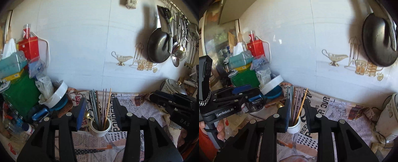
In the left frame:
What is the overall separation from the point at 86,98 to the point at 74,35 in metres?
0.408

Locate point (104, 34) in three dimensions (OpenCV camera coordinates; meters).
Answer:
(0.023, -0.234, 0.342)

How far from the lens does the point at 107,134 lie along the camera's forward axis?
32.9 cm

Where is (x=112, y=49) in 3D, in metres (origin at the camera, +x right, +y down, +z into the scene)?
(0.068, -0.167, 0.389)

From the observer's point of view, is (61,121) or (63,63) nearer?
(61,121)

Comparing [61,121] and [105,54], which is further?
[105,54]

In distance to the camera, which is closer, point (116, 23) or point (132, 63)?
point (116, 23)

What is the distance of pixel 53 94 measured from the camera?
1.031 feet

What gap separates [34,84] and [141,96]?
2.522ft

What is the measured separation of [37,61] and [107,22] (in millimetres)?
419

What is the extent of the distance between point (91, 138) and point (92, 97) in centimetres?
21.1

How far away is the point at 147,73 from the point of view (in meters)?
0.472

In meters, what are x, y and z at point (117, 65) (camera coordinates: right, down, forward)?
(0.108, -0.088, 0.441)

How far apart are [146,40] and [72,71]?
48.1 centimetres

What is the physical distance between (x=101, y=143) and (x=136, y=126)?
1.125 ft

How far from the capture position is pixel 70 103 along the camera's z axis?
17.28 inches

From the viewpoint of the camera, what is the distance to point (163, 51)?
31.1 centimetres

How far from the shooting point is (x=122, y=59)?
1.375 ft

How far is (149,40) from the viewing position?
0.304 meters

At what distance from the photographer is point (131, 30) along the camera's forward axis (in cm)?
32.4

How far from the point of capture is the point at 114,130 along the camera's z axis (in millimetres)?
348
